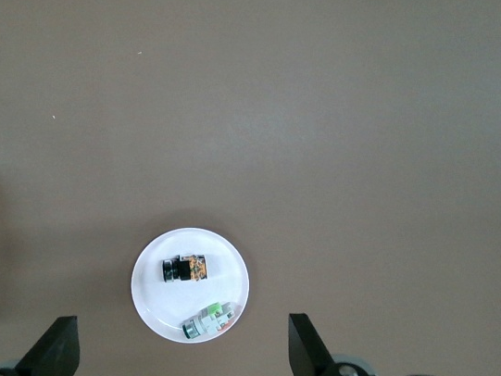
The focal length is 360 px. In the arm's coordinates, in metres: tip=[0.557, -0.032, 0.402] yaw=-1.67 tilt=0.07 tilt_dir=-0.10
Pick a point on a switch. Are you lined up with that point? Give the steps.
Switch: pixel (186, 269)
Spot straight below the gripper: (197, 218)
Offset right in the image ≈ -0.019 m
Offset up in the image ≈ -0.075 m
Image right, in the arm's axes = (cos(yaw), sin(yaw)) = (cos(-1.67), sin(-1.67)) = (-0.099, -0.995)
Image up, in the arm's axes = (-sin(yaw), cos(yaw)) = (0.995, -0.099)
Move = offset right × image right + offset up × image up = -0.019 × (-0.099, -0.995) + (-0.075) × (0.995, -0.099) = (-0.073, 0.026) m
Target = tip + move = (0.557, -0.032) + (-0.073, 0.026) = (0.484, -0.006) m
Distance to move = √((-0.073)² + 0.026²) = 0.077 m
Lined up (within 0.02 m)? 0.077 ≥ 0.02, so no
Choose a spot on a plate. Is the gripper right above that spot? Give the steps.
Plate: pixel (155, 301)
Spot straight below the gripper: (197, 218)
Offset right in the image ≈ -0.071 m
Offset up in the image ≈ -0.133 m
Image right, in the arm's axes = (cos(yaw), sin(yaw)) = (cos(-1.67), sin(-1.67)) = (-0.099, -0.995)
Image up, in the arm's axes = (-sin(yaw), cos(yaw)) = (0.995, -0.099)
Move = offset right × image right + offset up × image up = -0.071 × (-0.099, -0.995) + (-0.133) × (0.995, -0.099) = (-0.125, 0.084) m
Target = tip + move = (0.557, -0.032) + (-0.125, 0.084) = (0.432, 0.052) m
Distance to move = √((-0.125)² + 0.084²) = 0.151 m
Lined up (within 0.02 m)? 0.151 ≥ 0.02, so no
